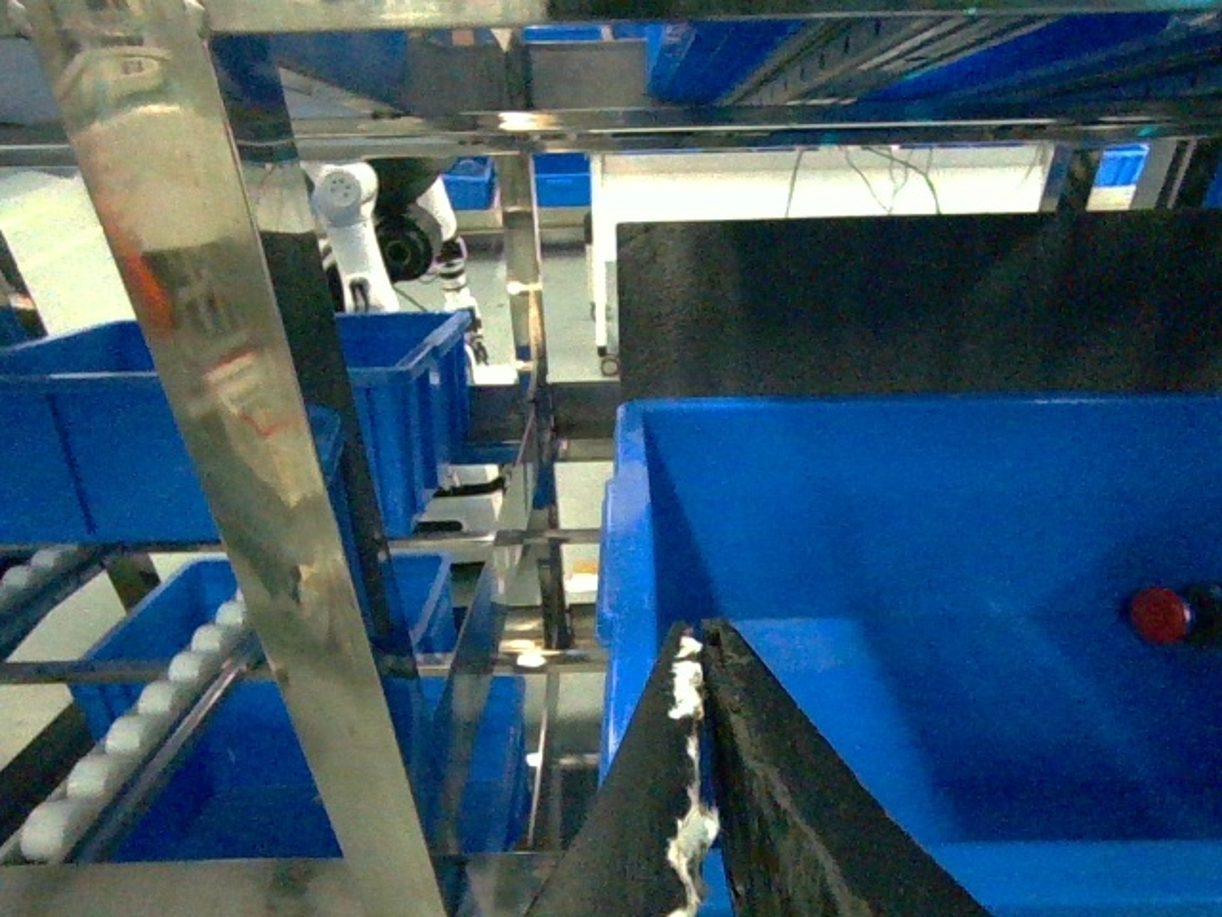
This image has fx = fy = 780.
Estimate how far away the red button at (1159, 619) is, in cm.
52.5
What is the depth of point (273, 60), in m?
0.19
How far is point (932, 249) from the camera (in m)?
0.46
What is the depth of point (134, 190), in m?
0.17
